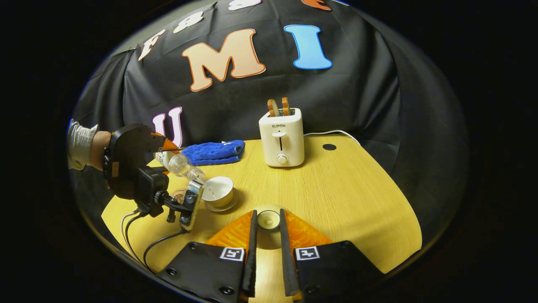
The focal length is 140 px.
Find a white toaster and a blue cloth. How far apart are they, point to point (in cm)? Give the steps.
White toaster: at (280, 128), depth ≈ 34.6 cm
Blue cloth: at (206, 154), depth ≈ 52.9 cm
Offset in the image plane ≈ 30.6 cm
Depth offset = 52.9 - 34.6 = 18.3 cm
Distance = √(offset in the image plane² + depth offset²) = √(30.6² + 18.3²) = 35.7 cm
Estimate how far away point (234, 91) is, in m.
0.545
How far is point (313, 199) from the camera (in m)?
0.279
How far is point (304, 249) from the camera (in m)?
0.065
